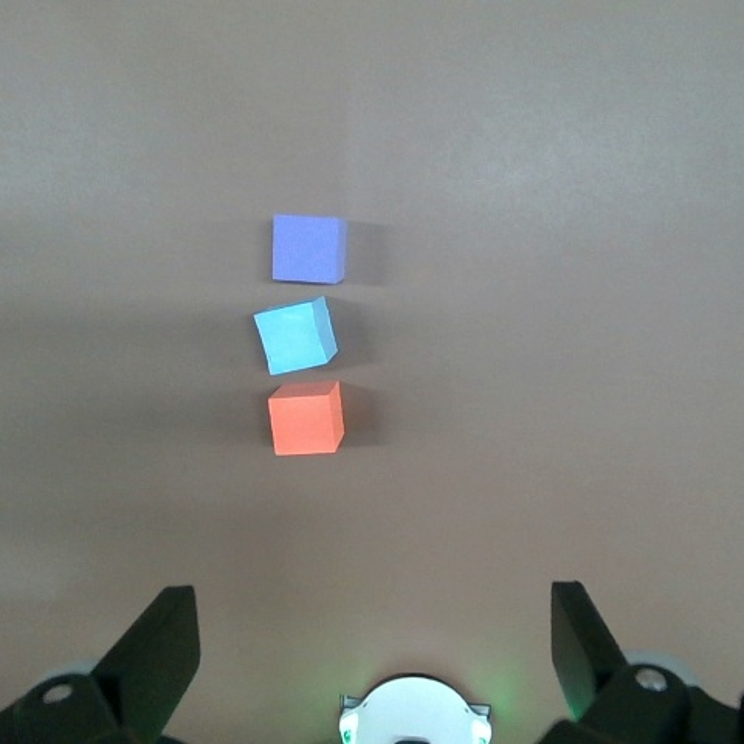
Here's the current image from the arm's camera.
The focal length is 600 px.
The distance from the fingertips to the blue block near x=296, y=335 is 43 centimeters.
The horizontal offset in the image from the tool tip to the orange block near x=304, y=419 is 9 centimeters left.
The displacement from the fingertips to the purple block near x=309, y=250 in the end-effector frame is 8 centimeters left, 13 centimeters up and 41 centimeters forward.
